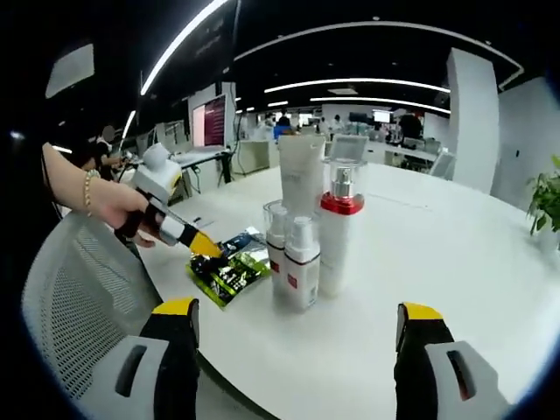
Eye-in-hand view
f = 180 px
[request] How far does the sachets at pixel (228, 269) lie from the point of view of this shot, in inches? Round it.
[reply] About 11 in.
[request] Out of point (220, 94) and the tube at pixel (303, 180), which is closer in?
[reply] the tube at pixel (303, 180)
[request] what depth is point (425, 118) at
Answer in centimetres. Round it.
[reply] That's 365 cm.
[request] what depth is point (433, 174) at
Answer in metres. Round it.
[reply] The camera is 1.39 m from point (433, 174).
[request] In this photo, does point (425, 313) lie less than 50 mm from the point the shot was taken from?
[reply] No.
